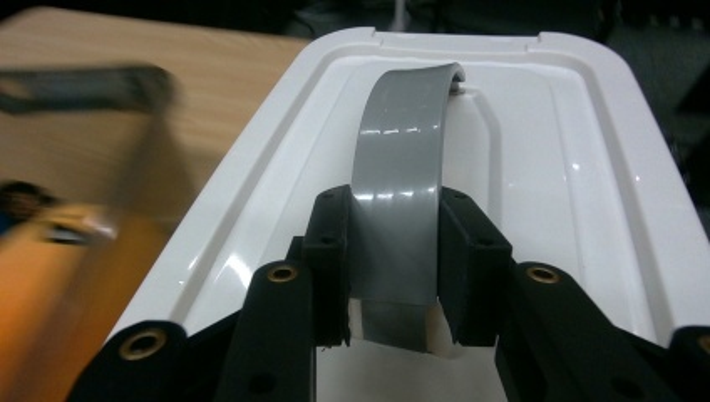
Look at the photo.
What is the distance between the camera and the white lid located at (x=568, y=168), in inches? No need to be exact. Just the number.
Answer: 7
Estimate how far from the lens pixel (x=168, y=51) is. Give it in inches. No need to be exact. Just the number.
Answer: 19
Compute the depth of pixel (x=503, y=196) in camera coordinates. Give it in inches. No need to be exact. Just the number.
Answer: 7
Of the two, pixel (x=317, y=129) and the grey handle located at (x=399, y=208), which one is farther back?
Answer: pixel (x=317, y=129)
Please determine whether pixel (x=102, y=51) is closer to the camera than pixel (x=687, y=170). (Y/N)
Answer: Y
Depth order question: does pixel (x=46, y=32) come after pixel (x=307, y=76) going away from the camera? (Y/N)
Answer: Y
